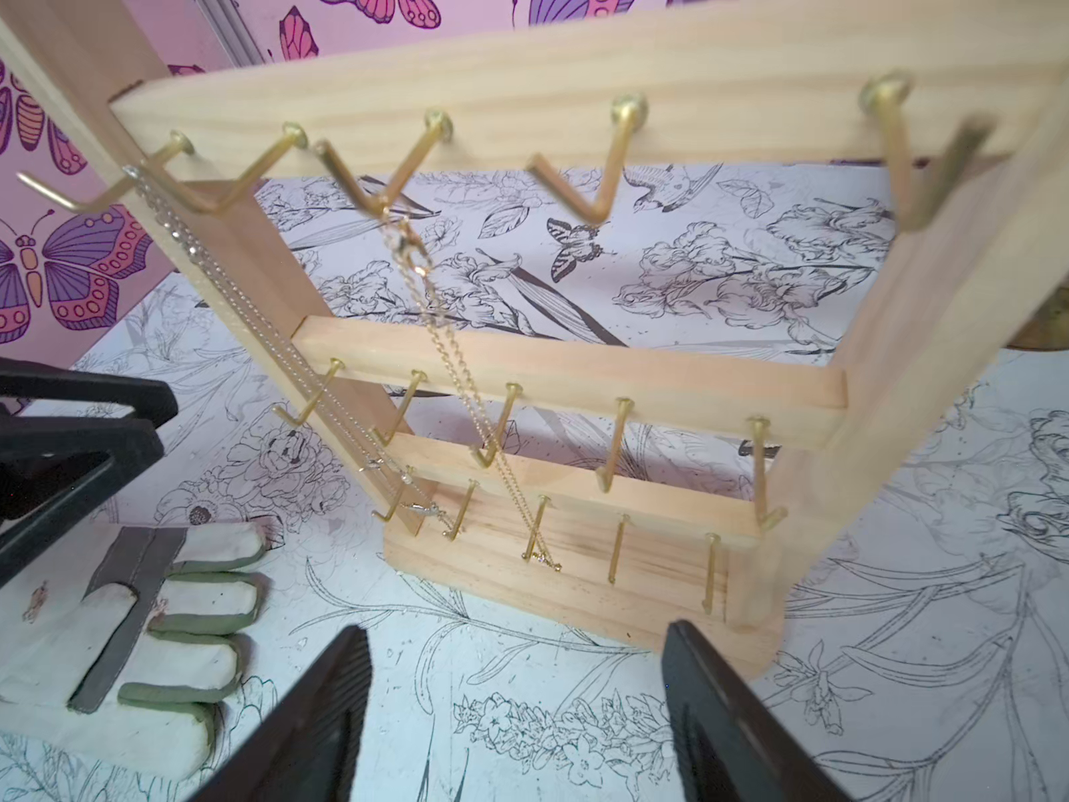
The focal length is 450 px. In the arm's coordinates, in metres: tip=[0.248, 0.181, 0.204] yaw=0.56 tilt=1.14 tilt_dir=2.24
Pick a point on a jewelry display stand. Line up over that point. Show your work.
Jewelry display stand: at (1017, 90)
Spot straight below the gripper: (597, 725)
Error right in the image ~ 0.090 m
Error up in the image ~ 0.058 m
Image right, in the arm's axes = (cos(yaw), sin(yaw)) = (cos(0.56), sin(0.56)) = (0.847, 0.531)
Image up, in the arm's axes = (-sin(yaw), cos(yaw)) = (-0.531, 0.847)
Move = error right * image right + error up * image up = 0.090 * (0.847, 0.531) + 0.058 * (-0.531, 0.847) = (0.045, 0.097) m
New position = tip + move = (0.248, 0.181) + (0.045, 0.097) = (0.293, 0.278) m
Length of the move = sqrt(0.045**2 + 0.097**2) = 0.107 m
Lined up already (within 0.02 m)? 0.107 >= 0.02, so no
